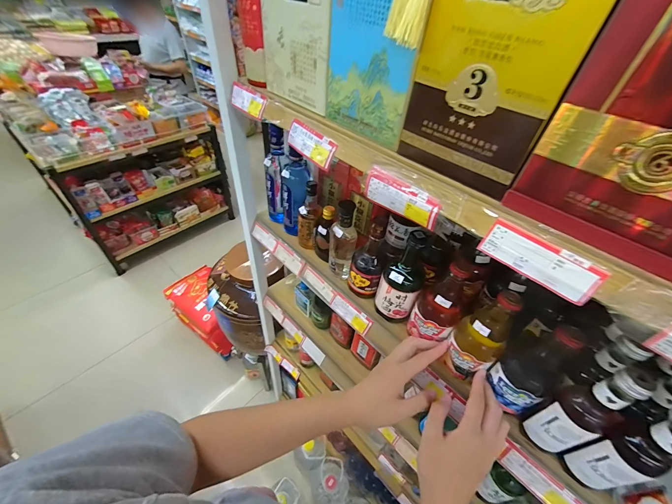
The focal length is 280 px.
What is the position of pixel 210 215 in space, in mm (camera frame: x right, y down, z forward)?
(-1082, -312, 2434)

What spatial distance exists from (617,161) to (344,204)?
1.076 ft

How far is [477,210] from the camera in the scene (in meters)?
0.275

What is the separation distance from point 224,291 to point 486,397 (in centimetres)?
96.3

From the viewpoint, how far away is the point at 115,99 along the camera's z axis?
6.915 feet

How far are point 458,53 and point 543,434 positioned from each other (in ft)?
1.482

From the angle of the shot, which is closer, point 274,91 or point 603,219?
point 603,219

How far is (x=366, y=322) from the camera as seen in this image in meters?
0.524

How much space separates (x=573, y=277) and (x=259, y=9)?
1.699 ft

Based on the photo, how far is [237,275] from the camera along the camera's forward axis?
109.3 cm

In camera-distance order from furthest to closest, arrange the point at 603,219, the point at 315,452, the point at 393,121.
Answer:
the point at 315,452
the point at 393,121
the point at 603,219

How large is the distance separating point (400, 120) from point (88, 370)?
219.5 cm

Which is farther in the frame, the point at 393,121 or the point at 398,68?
the point at 393,121

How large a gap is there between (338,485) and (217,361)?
1.030m

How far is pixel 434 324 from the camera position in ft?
1.414

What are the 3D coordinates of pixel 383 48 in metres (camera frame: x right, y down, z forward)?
(0.049, -0.209, 0.290)

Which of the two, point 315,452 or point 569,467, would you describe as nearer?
point 569,467

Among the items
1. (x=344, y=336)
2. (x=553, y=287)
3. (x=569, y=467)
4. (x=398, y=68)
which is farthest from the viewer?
(x=344, y=336)

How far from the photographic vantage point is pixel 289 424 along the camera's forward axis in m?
0.421

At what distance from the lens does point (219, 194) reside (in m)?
2.440

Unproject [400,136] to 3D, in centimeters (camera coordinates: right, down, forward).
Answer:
(7.3, -13.1, 32.1)

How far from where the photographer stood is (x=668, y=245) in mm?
200

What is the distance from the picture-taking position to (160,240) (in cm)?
222.2
